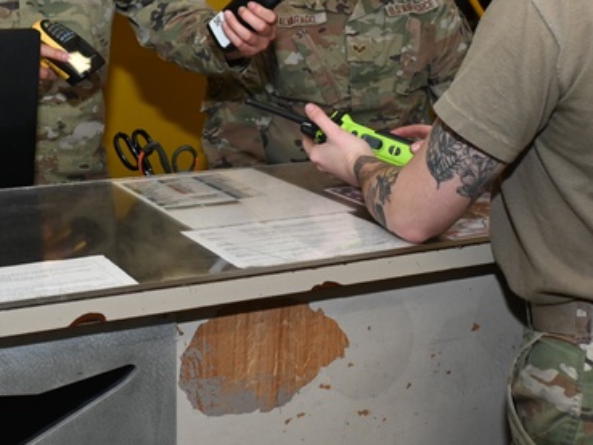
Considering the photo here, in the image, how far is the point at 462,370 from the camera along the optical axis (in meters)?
1.62

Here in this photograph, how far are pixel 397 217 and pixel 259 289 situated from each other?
21 cm

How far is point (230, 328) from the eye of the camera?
140cm

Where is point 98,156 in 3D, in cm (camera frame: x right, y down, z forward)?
(-52, -17, 259)

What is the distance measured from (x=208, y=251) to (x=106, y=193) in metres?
0.39

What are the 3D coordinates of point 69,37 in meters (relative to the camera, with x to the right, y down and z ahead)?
(-0.42, -0.34, 1.80)

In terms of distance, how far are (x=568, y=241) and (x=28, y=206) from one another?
0.83 meters

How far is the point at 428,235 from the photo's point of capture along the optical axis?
138 cm

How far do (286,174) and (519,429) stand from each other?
76cm

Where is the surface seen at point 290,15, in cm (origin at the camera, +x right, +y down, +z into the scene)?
(-2, -61, 289)

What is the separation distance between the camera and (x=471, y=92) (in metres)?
1.10

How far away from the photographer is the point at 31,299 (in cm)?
115

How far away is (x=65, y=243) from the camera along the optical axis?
139cm

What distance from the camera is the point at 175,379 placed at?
1.37 m

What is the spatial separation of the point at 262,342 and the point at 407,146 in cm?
39

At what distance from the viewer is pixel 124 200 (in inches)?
64.8

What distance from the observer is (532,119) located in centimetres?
111

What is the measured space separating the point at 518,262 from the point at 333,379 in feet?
1.16
